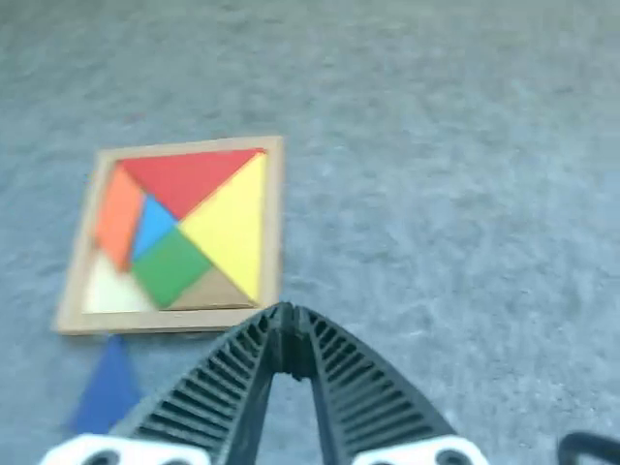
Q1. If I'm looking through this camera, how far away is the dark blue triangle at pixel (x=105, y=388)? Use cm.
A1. About 21.5 centimetres from the camera.

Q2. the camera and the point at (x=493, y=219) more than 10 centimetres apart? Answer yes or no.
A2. Yes.

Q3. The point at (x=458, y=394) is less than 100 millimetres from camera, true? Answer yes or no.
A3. No.

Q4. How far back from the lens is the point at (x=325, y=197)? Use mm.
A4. Around 258 millimetres.

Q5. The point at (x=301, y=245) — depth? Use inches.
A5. The point at (x=301, y=245) sits about 9.7 inches away.

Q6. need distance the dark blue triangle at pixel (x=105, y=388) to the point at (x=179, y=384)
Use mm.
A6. 154 millimetres

